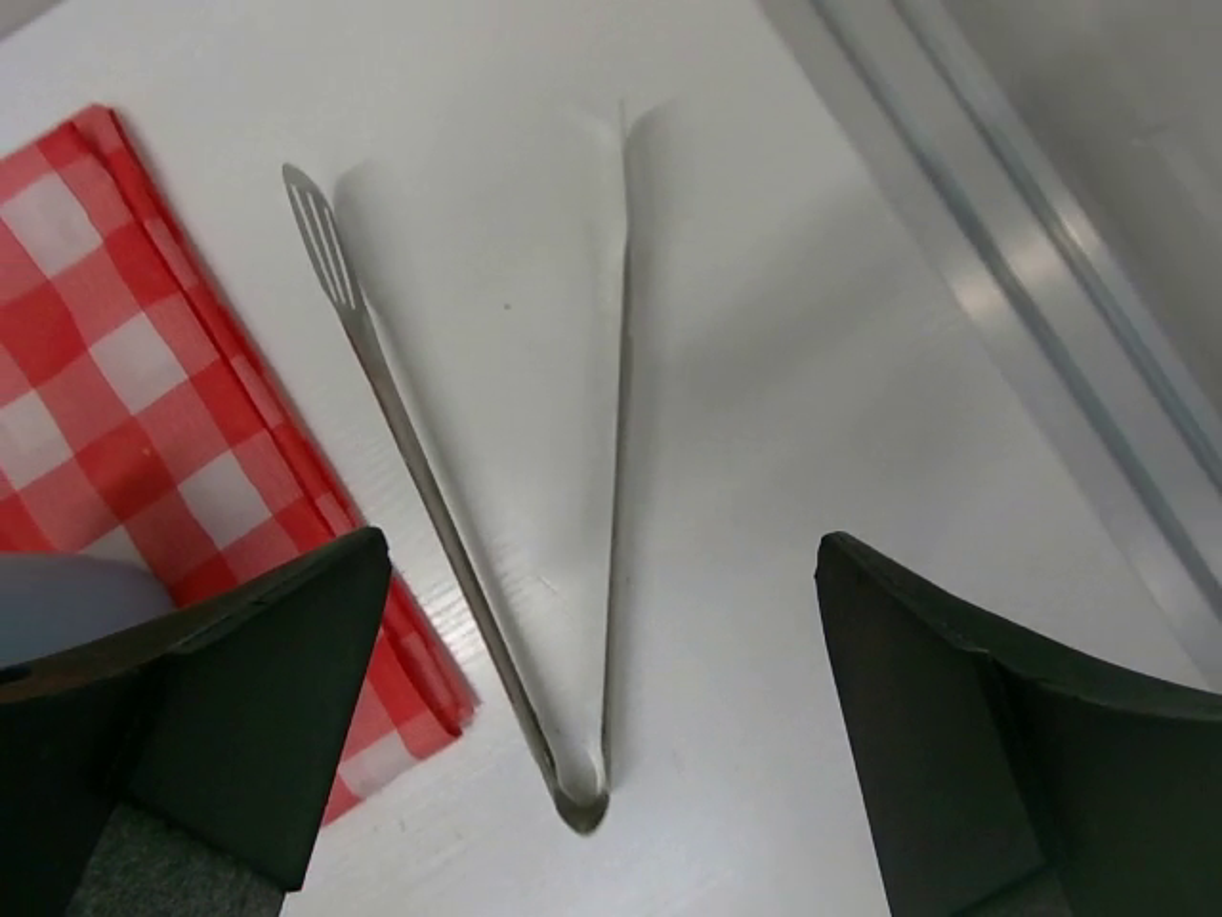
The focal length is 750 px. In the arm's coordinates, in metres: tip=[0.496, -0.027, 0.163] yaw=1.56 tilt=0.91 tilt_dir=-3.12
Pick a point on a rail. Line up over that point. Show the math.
Rail: at (1032, 325)
Spot straight below the gripper: (632, 517)
Gap right in the image ≈ 0.165 m
Gap up in the image ≈ 0.079 m
Image right, in the arm's axes = (cos(yaw), sin(yaw)) = (cos(1.56), sin(1.56)) = (0.011, 1.000)
Image up, in the arm's axes = (-sin(yaw), cos(yaw)) = (-1.000, 0.011)
Move = gap right × image right + gap up × image up = 0.165 × (0.011, 1.000) + 0.079 × (-1.000, 0.011) = (-0.077, 0.166) m
Goal = tip + move = (0.496, -0.027) + (-0.077, 0.166) = (0.419, 0.139) m
Distance to move = √((-0.077)² + 0.166²) = 0.183 m
Lined up already (within 0.02 m)? 0.183 ≥ 0.02, so no
